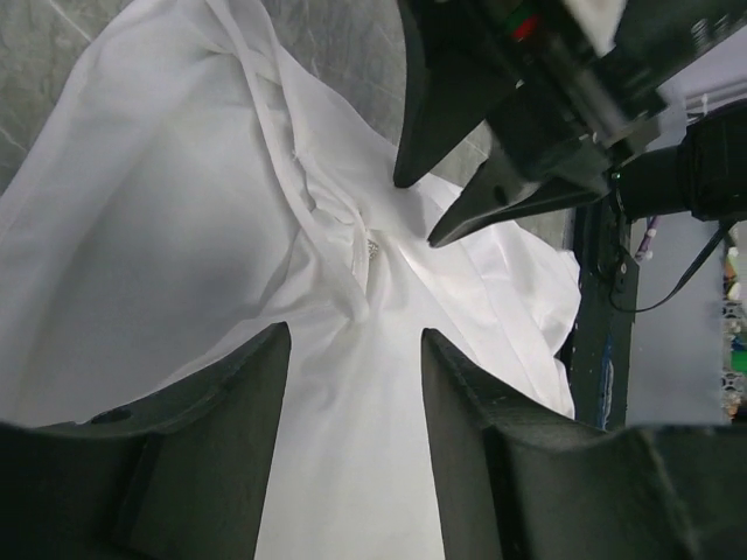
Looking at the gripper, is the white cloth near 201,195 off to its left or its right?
left

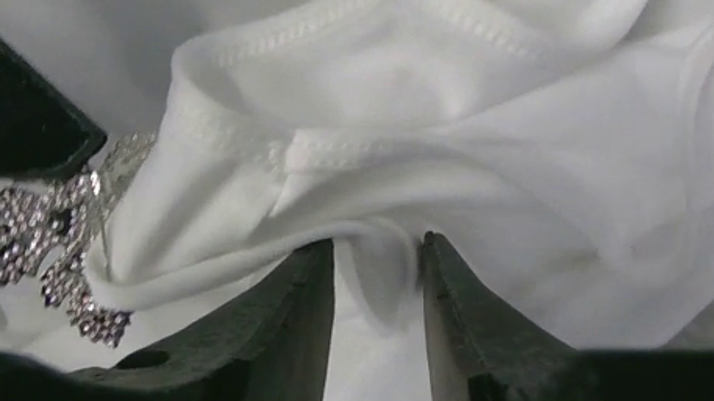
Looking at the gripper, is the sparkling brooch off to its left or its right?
left

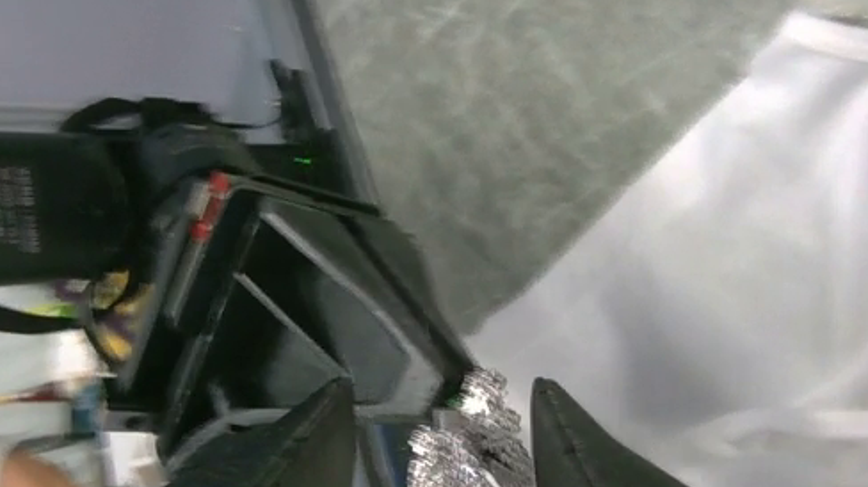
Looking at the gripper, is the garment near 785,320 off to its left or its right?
right

